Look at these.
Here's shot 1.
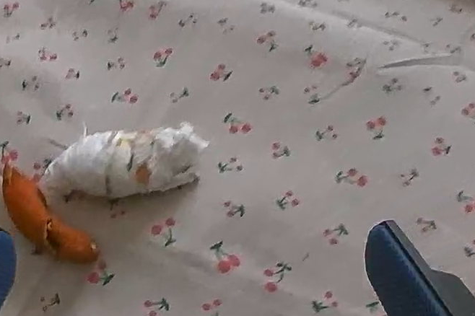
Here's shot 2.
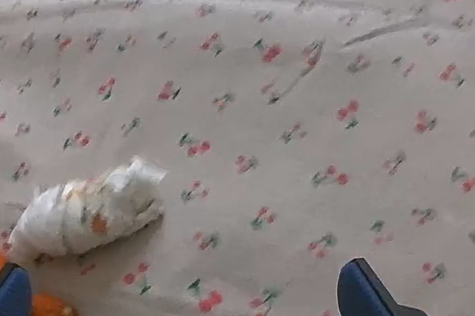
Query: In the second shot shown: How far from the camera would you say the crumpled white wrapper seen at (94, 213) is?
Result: The camera is separated from the crumpled white wrapper seen at (94, 213) by 20.5 cm.
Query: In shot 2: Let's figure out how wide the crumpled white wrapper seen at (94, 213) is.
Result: In reality, the crumpled white wrapper seen at (94, 213) is 3.8 cm wide.
